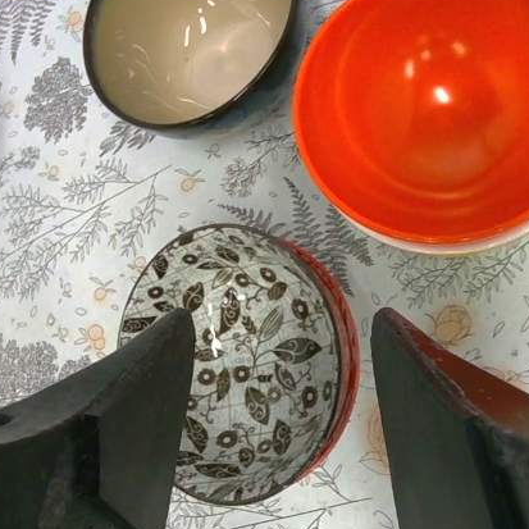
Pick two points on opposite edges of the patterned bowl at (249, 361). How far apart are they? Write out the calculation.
Physical size ≈ 11.5 cm
Opposite edges: (195, 228), (296, 481)
Size in the image = sqrt((296 - 195)^2 + (481 - 228)^2) = 272 px
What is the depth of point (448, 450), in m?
0.08
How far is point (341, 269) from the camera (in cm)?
29.6
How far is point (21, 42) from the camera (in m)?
0.41
